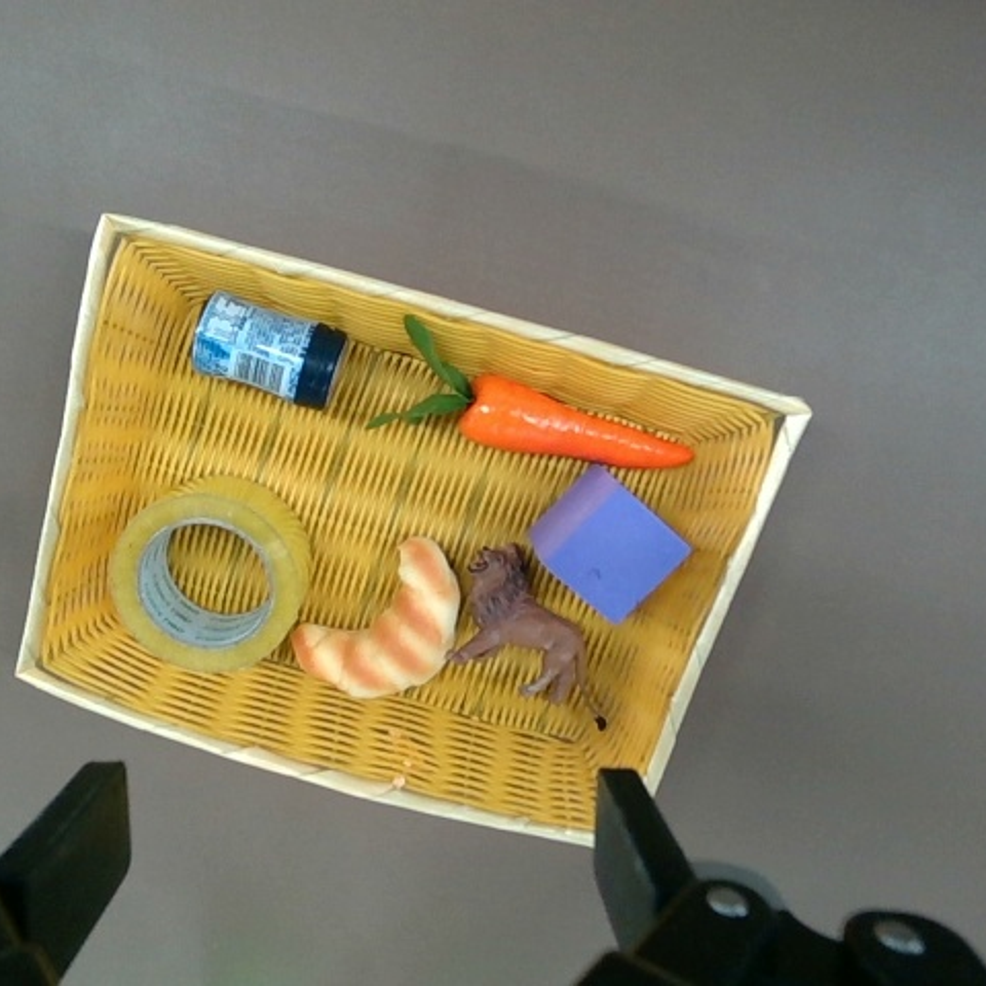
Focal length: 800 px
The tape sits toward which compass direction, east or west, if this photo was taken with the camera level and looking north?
West.
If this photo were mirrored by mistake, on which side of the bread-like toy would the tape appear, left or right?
Right.
